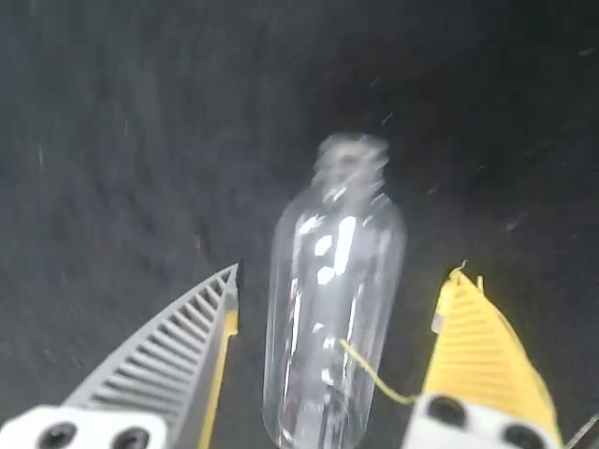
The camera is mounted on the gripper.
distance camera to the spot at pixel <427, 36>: 13.1 cm
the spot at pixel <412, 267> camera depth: 15.8 cm
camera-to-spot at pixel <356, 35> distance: 13.3 cm
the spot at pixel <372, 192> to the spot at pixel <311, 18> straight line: 5.8 cm
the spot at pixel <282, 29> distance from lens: 13.5 cm
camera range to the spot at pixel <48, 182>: 16.8 cm
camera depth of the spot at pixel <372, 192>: 14.4 cm
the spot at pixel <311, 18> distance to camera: 13.3 cm
